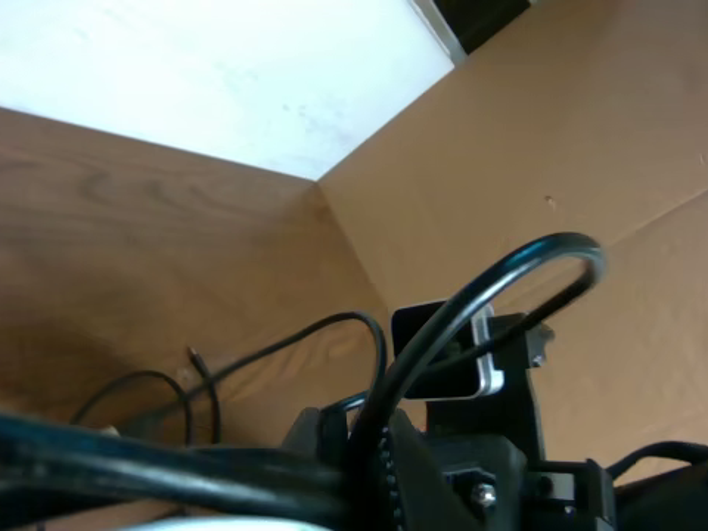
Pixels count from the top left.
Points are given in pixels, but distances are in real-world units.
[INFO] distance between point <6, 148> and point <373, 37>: 47 cm
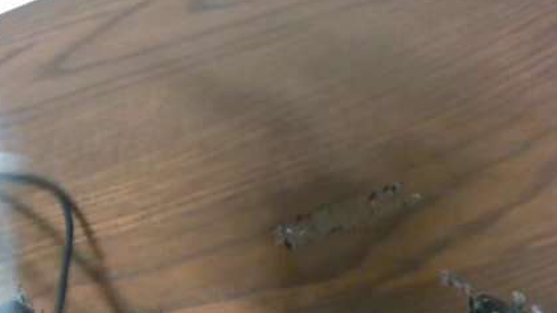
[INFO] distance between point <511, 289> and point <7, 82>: 39 cm
